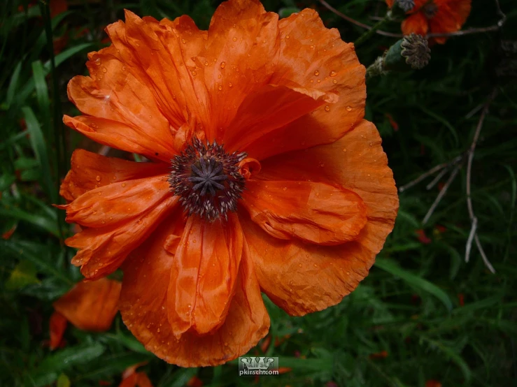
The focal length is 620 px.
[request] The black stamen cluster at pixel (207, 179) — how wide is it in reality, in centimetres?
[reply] roughly 2.9 centimetres
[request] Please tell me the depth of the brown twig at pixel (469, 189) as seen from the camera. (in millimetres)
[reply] 337 millimetres or so.
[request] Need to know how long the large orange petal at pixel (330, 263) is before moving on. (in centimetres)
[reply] Roughly 7.2 centimetres.
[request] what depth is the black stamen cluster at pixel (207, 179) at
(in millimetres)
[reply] Roughly 215 millimetres.
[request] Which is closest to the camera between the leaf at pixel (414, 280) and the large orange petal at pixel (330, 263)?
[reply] It looks like the large orange petal is nearer.
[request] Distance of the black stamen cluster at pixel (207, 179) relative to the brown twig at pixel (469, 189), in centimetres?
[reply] Approximately 18.0 centimetres.
